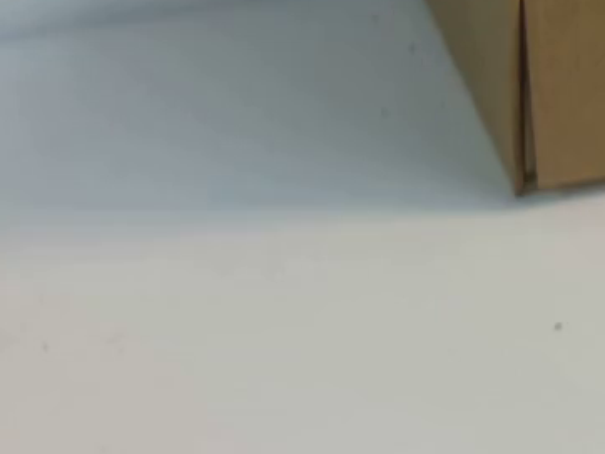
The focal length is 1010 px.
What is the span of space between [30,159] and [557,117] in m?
0.290

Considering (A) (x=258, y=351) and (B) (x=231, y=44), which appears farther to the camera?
(B) (x=231, y=44)

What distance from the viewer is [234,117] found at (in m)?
0.577

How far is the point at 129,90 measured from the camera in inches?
24.81

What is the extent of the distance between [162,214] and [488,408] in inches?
8.38

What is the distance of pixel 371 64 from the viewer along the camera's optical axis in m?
0.614

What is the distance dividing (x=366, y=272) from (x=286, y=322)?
0.044m

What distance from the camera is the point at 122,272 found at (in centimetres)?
45.5

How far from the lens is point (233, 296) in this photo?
42.6 centimetres

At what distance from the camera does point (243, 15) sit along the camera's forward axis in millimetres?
714

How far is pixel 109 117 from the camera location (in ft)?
1.976

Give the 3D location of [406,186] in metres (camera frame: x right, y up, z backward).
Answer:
(0.050, 0.020, -0.484)

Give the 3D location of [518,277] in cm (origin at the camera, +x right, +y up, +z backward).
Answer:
(8.8, -2.0, -40.6)

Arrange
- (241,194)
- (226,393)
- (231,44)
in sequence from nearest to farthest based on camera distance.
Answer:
(226,393), (241,194), (231,44)

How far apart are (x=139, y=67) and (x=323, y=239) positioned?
26.0cm

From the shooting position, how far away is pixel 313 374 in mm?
373

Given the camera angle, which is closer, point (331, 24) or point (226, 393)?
point (226, 393)

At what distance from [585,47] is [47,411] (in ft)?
0.847

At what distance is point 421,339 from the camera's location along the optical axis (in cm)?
38.0

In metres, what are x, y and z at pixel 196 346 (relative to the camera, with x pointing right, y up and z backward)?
(-0.042, -0.047, -0.400)

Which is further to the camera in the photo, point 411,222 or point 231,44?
point 231,44

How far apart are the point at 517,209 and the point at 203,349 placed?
15.5cm

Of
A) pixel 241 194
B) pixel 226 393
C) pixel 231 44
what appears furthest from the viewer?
pixel 231 44
